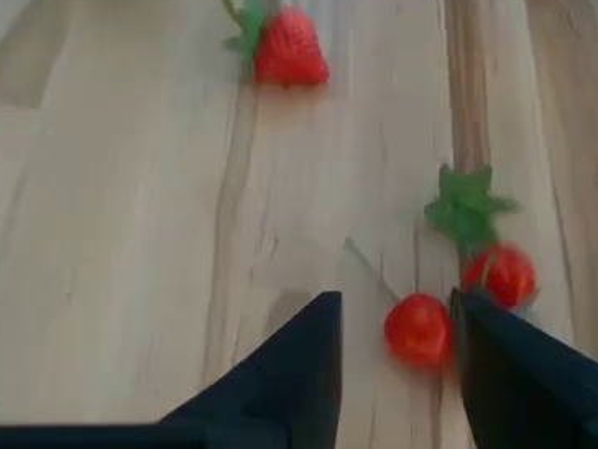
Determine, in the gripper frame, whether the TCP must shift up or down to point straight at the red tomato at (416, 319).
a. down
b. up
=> a. down
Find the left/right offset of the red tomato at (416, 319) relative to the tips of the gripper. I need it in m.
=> 0.012 meters to the right
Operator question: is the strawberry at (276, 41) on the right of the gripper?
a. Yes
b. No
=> b. No
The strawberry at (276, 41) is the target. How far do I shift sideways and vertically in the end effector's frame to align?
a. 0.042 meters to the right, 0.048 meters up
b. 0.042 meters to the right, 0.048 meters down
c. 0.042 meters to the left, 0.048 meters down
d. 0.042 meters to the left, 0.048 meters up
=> d. 0.042 meters to the left, 0.048 meters up
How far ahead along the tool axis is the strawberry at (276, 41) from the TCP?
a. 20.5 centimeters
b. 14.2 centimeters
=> b. 14.2 centimeters
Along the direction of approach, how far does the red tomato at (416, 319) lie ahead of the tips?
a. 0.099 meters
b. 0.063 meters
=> b. 0.063 meters
